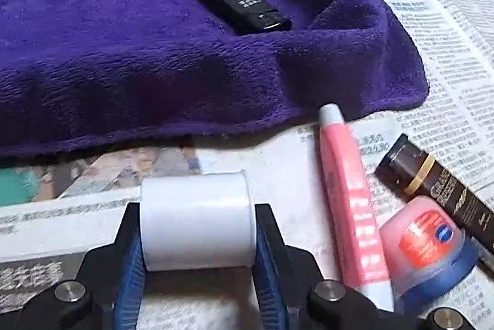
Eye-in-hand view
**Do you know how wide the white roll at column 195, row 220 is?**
approximately 3 cm

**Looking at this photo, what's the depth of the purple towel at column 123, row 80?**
approximately 13 cm

